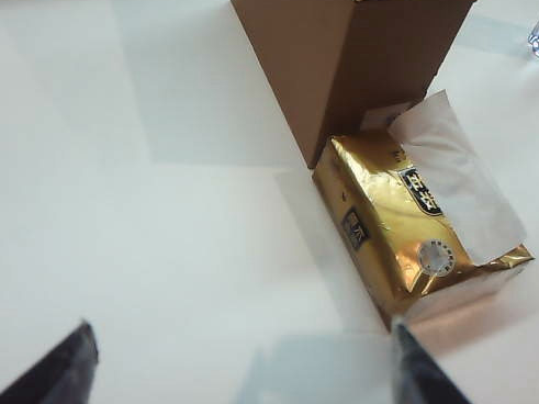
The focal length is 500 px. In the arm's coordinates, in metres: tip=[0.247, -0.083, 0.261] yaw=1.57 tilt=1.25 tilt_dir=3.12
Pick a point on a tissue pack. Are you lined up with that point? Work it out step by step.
Tissue pack: pixel (413, 224)
Spot straight below the gripper: below the image
Offset right in the image: about 0.108 m
Offset up in the image: about 0.151 m
Image right, in the arm's axes = (cos(yaw), sin(yaw)) = (cos(1.57), sin(1.57)) = (0.001, 1.000)
Image up, in the arm's axes = (-sin(yaw), cos(yaw)) = (-1.000, 0.001)
Move = offset right * image right + offset up * image up = 0.108 * (0.001, 1.000) + 0.151 * (-1.000, 0.001) = (-0.151, 0.108) m
Goal = tip + move = (0.247, -0.083) + (-0.151, 0.108) = (0.096, 0.025) m
Length of the move = sqrt((-0.151)^2 + 0.108^2) = 0.186 m
Lined up (within 0.02 m)? 0.186 >= 0.02, so no
